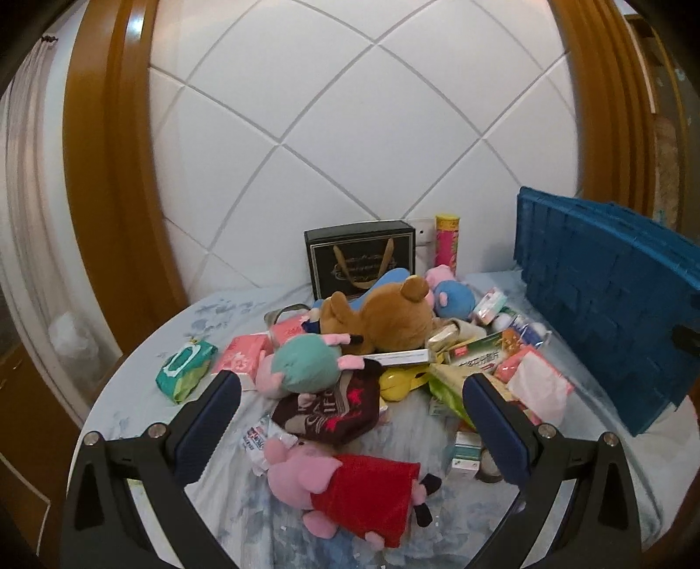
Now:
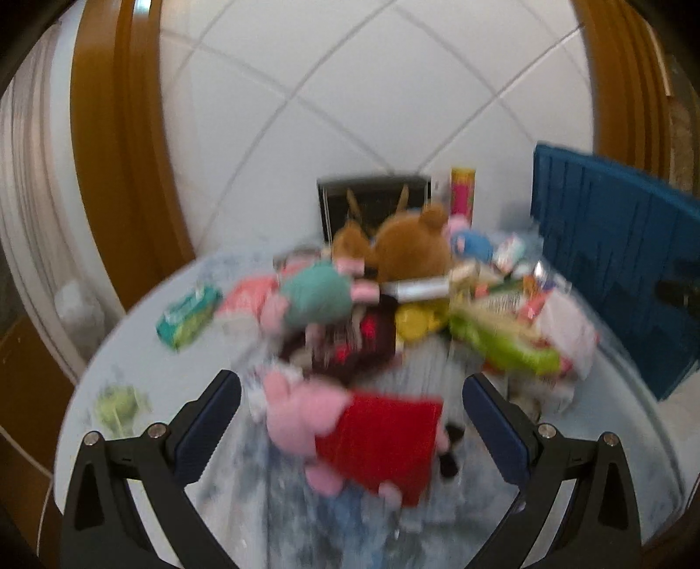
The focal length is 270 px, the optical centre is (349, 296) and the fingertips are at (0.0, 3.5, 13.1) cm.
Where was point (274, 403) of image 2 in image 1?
[274, 465]
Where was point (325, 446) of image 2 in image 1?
[319, 500]
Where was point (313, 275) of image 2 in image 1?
[304, 346]
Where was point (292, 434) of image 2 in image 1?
[290, 490]
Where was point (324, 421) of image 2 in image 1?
[318, 481]
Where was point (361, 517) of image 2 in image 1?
[353, 554]
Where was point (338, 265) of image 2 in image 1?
[326, 335]
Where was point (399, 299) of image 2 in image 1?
[383, 363]
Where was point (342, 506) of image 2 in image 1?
[336, 546]
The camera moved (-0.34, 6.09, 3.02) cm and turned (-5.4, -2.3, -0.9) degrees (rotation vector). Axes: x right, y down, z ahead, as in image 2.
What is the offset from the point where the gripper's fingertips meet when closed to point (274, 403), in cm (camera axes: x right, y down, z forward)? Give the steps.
Same point in image 1: (274, 465)
Lens distortion: too large to triangulate
Depth by eye ≈ 25.0 cm
Right of the camera ≈ -7.5 cm
Down from the camera ≈ 10.8 cm
From the fingertips = (right, down, depth) - fingertips = (-7.5, 10.8, 25.0) - (0.0, 3.5, 13.1) = (-7.5, 7.3, 11.9) cm
Would the fingertips close on that exact spot? no
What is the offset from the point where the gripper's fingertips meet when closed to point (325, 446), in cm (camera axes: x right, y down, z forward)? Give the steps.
Same point in image 1: (319, 500)
Lens distortion: too large to triangulate
Depth by eye ≈ 22.1 cm
Right of the camera ≈ -2.2 cm
Down from the camera ≈ 13.8 cm
From the fingertips = (right, down, depth) - fingertips = (-2.2, 13.8, 22.1) - (0.0, 3.5, 13.1) = (-2.2, 10.3, 9.0) cm
Would the fingertips close on that exact spot? no
